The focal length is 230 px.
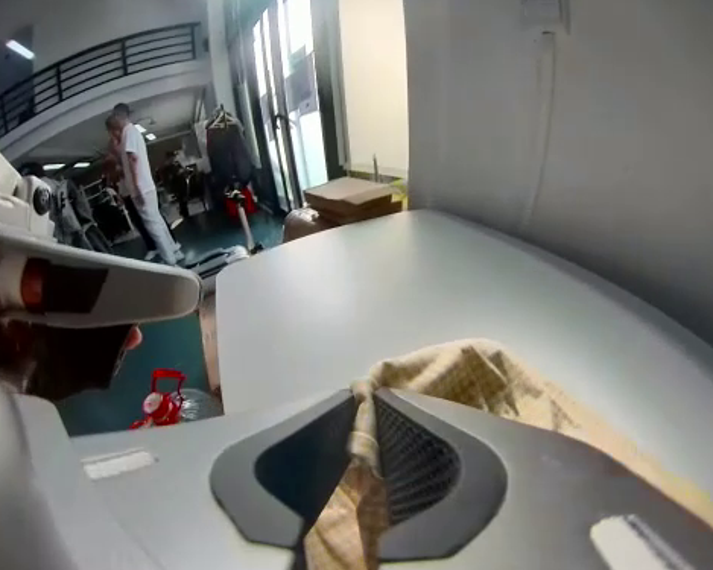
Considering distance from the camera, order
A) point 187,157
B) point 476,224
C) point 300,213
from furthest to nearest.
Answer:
point 187,157, point 300,213, point 476,224

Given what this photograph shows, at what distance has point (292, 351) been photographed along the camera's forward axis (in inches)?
10.19

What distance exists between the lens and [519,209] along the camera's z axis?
1.485 feet

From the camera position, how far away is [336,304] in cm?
32.4

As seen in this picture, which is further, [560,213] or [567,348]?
[560,213]

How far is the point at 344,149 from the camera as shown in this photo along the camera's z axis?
4.413 feet

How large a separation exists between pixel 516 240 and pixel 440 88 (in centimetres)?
43.9

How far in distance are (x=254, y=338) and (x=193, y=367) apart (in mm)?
1235

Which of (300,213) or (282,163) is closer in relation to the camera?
(300,213)

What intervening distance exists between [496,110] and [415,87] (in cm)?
24.4

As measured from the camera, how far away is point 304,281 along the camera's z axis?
1.233 ft

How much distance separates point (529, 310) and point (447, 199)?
1.422ft

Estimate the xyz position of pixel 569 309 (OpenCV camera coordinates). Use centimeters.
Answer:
(31.7, 3.9, 26.4)

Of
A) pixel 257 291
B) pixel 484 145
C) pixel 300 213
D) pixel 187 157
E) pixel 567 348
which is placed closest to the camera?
pixel 567 348

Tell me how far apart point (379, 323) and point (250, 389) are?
0.551ft

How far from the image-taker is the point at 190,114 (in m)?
2.685

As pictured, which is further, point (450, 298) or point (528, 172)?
point (528, 172)

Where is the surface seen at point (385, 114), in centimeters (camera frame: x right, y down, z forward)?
(13.3, -82.8, 94.9)

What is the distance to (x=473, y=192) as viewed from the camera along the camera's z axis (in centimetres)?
53.2

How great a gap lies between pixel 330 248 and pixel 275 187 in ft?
7.778

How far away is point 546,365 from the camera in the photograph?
203 mm

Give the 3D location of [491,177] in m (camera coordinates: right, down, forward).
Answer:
(0.330, -0.265, 0.476)

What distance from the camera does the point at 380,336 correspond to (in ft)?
0.876
